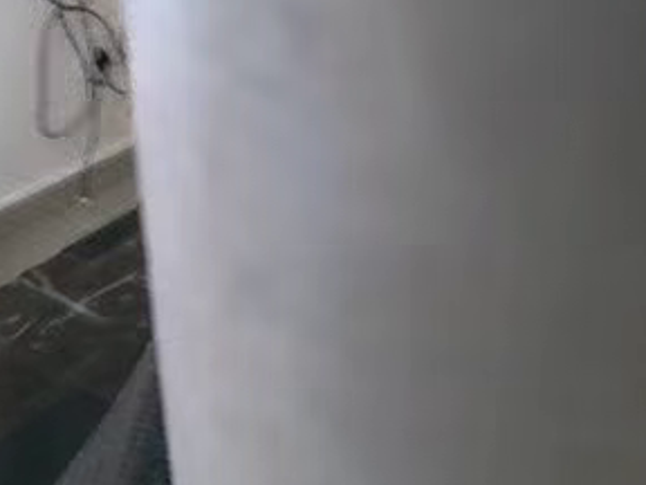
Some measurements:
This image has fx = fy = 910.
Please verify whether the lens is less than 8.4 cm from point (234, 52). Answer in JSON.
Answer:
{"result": true}
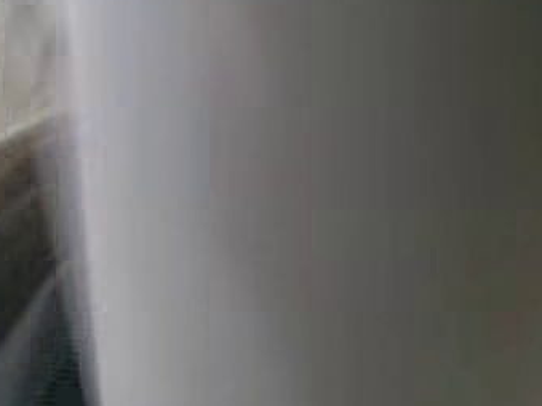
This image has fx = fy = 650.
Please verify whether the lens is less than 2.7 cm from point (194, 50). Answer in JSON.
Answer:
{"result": false}
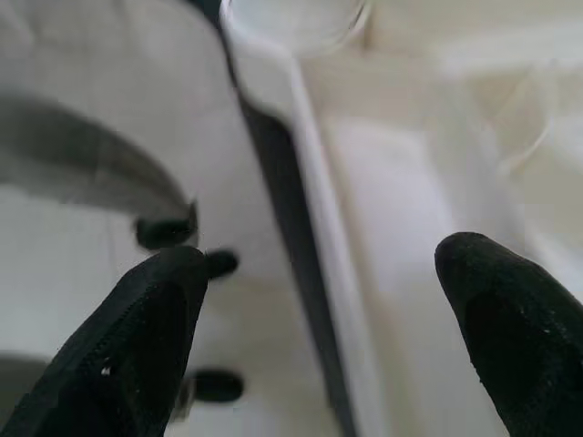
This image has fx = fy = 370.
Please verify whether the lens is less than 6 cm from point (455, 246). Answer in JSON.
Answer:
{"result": false}
